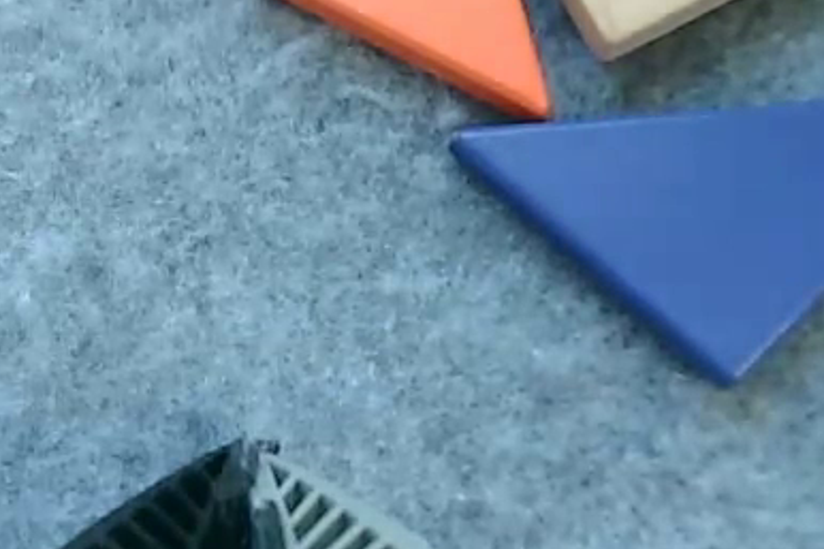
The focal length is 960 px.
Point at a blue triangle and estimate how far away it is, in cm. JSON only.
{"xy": [720, 223], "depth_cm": 12.0}
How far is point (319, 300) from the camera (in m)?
0.14
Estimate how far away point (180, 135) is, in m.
0.14
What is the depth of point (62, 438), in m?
0.14
